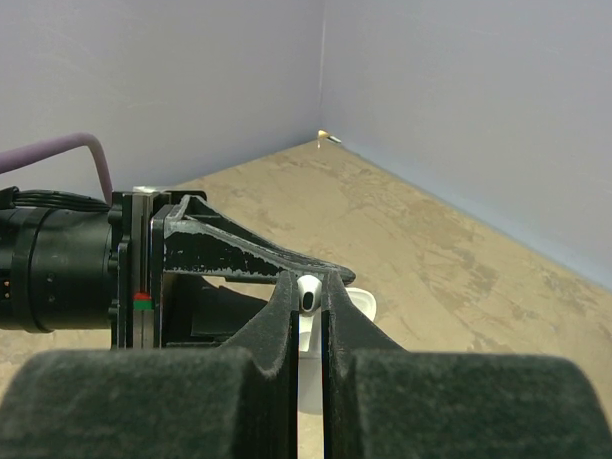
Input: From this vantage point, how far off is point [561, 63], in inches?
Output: Approximately 17.7 inches.
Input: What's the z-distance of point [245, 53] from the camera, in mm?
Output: Approximately 655 millimeters.
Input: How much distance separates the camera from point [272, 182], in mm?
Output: Approximately 653 millimeters.
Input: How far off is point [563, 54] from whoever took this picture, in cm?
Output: Approximately 44.4 centimeters.
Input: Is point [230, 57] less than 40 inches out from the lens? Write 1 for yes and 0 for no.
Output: 1
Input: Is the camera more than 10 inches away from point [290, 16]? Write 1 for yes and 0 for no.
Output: 1
